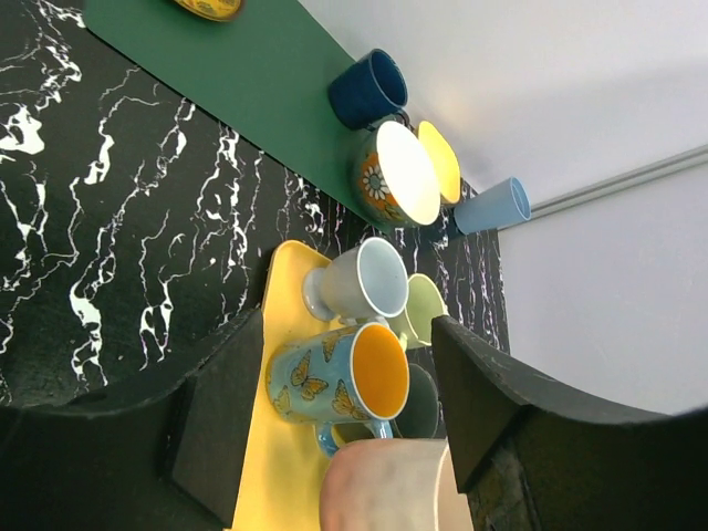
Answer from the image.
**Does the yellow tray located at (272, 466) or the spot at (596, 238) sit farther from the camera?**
It's the spot at (596, 238).

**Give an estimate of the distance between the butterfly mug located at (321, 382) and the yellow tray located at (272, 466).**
Around 10.7cm, point to point.

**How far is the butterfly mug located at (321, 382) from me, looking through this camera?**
That's 36.6cm.

